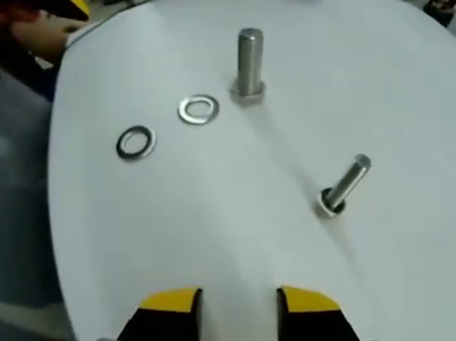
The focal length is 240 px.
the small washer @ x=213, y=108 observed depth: 20.5 centimetres.
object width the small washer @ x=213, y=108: 3.6 centimetres.
